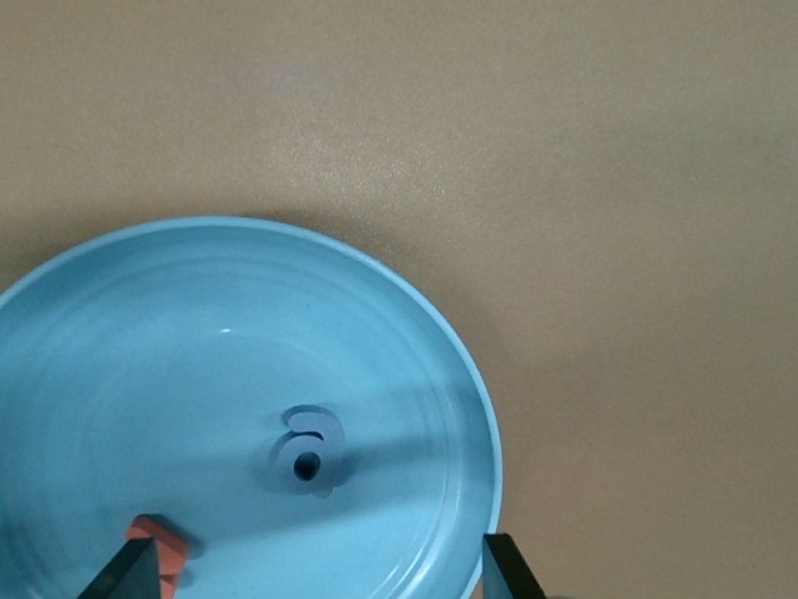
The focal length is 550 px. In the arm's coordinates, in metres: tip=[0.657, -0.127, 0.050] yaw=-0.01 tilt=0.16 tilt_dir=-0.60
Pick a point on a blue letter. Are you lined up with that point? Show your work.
Blue letter: at (311, 454)
Going straight down, the gripper lands at: (312, 479)
Offset right in the image ~ 0.000 m
Offset up in the image ~ 0.008 m
Image right, in the arm's axes = (cos(yaw), sin(yaw)) = (cos(-0.01), sin(-0.01)) = (1.000, -0.010)
Image up, in the arm's axes = (-sin(yaw), cos(yaw)) = (0.010, 1.000)
Move = offset right * image right + offset up * image up = 0.000 * (1.000, -0.010) + 0.008 * (0.010, 1.000) = (0.000, 0.008) m
Target = tip + move = (0.657, -0.127) + (0.000, 0.008) = (0.657, -0.119) m
Distance to move = sqrt(0.000**2 + 0.008**2) = 0.008 m
Lined up (within 0.02 m)? 0.008 < 0.02, so yes
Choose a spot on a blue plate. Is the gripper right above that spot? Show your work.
Blue plate: at (114, 371)
Going straight down, the gripper lands at: (312, 479)
Offset right in the image ~ -0.068 m
Offset up in the image ~ 0.043 m
Image right, in the arm's axes = (cos(yaw), sin(yaw)) = (cos(-0.01), sin(-0.01)) = (1.000, -0.010)
Image up, in the arm's axes = (-sin(yaw), cos(yaw)) = (0.010, 1.000)
Move = offset right * image right + offset up * image up = -0.068 * (1.000, -0.010) + 0.043 * (0.010, 1.000) = (-0.068, 0.044) m
Target = tip + move = (0.657, -0.127) + (-0.068, 0.044) = (0.589, -0.083) m
Distance to move = sqrt((-0.068)**2 + 0.044**2) = 0.081 m
Lined up (within 0.02 m)? 0.081 >= 0.02, so no
